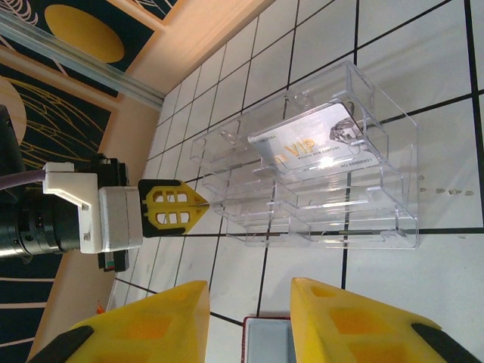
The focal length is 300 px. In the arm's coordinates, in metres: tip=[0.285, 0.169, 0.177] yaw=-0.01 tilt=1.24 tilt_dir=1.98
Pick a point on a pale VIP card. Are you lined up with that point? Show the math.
Pale VIP card: pixel (318, 139)
Going straight down, the gripper lands at: (453, 334)
Gap right in the image ≈ -0.015 m
Gap up in the image ≈ 0.123 m
Image right, in the arm's axes = (cos(yaw), sin(yaw)) = (cos(-0.01), sin(-0.01)) = (1.000, -0.010)
Image up, in the arm's axes = (-sin(yaw), cos(yaw)) = (0.010, 1.000)
Move = gap right × image right + gap up × image up = -0.015 × (1.000, -0.010) + 0.123 × (0.010, 1.000) = (-0.014, 0.123) m
New position = tip + move = (0.285, 0.169) + (-0.014, 0.123) = (0.271, 0.292) m
Distance to move = √((-0.014)² + 0.123²) = 0.124 m
Lined up (within 0.02 m)? 0.124 ≥ 0.02, so no
